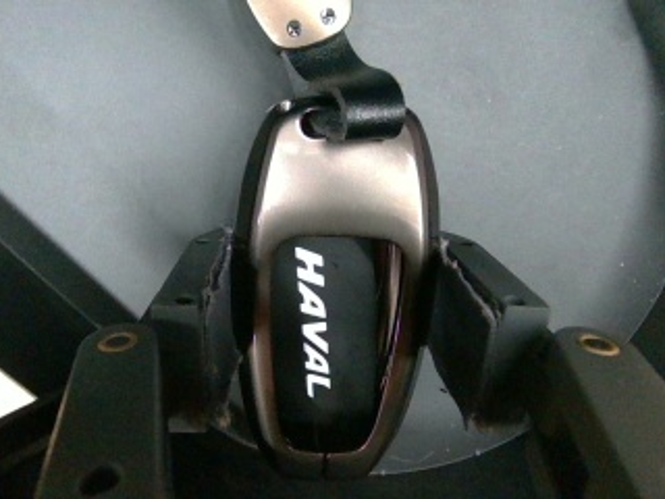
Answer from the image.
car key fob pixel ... x=341, y=344
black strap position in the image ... x=348, y=98
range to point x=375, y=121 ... 69 mm
